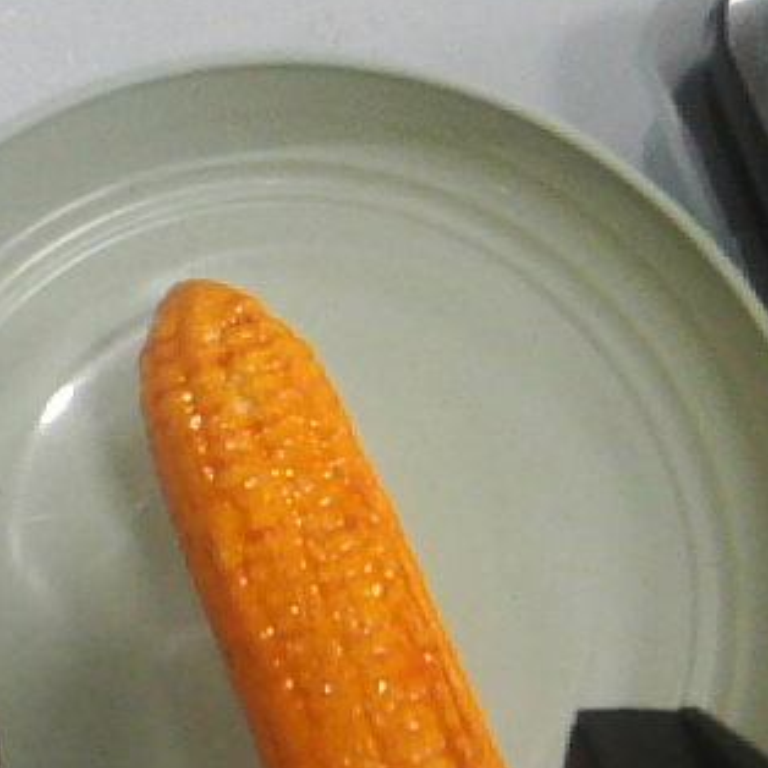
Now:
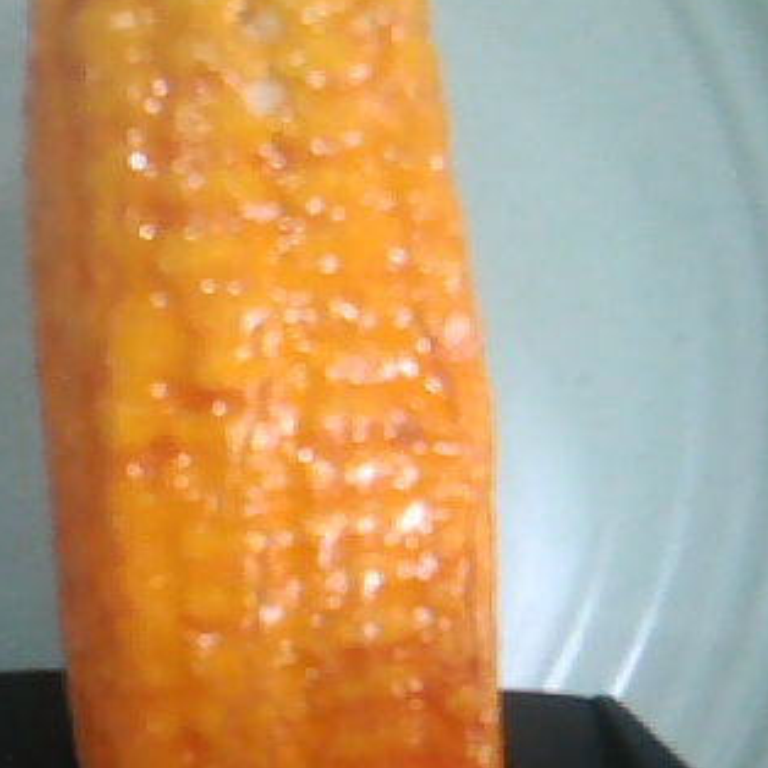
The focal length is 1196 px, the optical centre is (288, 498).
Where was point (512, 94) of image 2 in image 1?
[505, 353]
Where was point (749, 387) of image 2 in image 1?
[667, 494]
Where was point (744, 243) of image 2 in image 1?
[648, 416]
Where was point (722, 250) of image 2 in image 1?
[637, 421]
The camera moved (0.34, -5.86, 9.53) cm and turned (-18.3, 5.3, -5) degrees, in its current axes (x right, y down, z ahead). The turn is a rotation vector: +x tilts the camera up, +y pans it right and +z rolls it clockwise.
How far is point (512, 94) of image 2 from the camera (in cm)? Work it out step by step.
Match in image 1: (505, 353)
Lens distortion: small
With the camera's turn undone = (505, 353) rotated by (18.3, -5.3, 5) degrees = (437, -43)
Shift in y = -43 − 94 = -137 px
Pixels from centre = -43 − 498 = -541 px
Depth = (focal length × move down − pixels from centre × move ahead) ÷ shift = (1196 × (-5.86) − (-541) × 9.53) ÷ (-137) = (-7008.56 − (-5155.73)) ÷ (-137) = -1852.83 ÷ (-137) = 13.5 cm
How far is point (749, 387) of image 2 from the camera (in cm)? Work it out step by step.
Match in image 1: (667, 494)
Lens distortion: small
With the camera's turn undone = (667, 494) rotated by (18.3, -5.3, 5) degrees = (579, 134)
Shift in y = 134 − 387 = -253 px
Pixels from centre = 134 − 498 = -364 px
Depth = (focal length × move down − pixels from centre × move ahead) ÷ shift = (1196 × (-5.86) − (-364) × 9.53) ÷ (-253) = (-7008.56 − (-3468.92)) ÷ (-253) = -3539.64 ÷ (-253) = 14.0 cm
